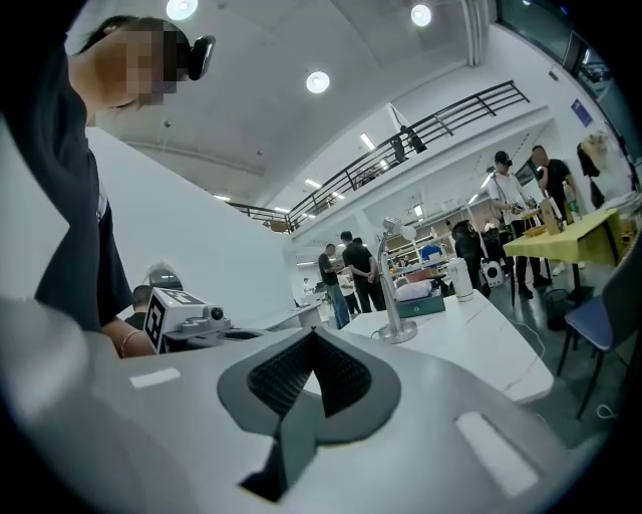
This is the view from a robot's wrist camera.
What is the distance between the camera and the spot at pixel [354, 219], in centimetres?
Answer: 376.8 centimetres
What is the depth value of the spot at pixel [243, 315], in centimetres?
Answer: 167.2 centimetres
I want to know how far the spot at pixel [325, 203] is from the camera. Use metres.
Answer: 4.279 metres
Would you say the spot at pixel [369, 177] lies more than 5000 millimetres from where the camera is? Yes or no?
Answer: no
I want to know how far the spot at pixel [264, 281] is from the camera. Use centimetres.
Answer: 206.4 centimetres
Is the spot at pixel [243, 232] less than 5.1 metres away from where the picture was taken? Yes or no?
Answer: yes
